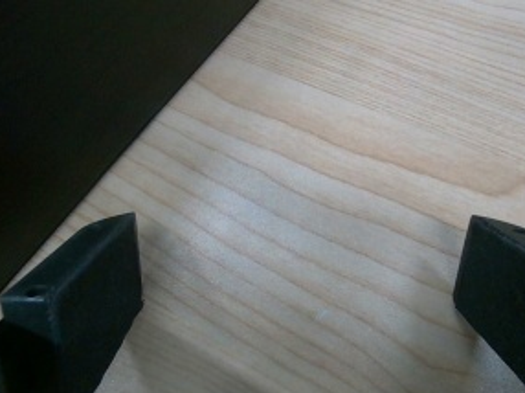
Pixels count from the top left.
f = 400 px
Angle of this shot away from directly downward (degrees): 31
